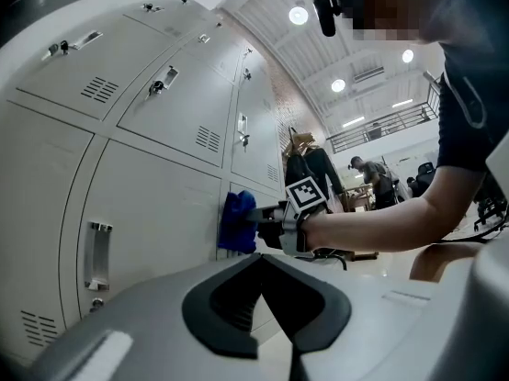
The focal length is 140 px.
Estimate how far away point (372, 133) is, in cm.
367.6
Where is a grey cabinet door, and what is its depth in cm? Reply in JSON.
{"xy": [151, 222], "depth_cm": 20.4}
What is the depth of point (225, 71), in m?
0.503
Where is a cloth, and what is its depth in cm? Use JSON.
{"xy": [237, 222], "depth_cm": 31.3}
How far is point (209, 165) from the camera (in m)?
0.333
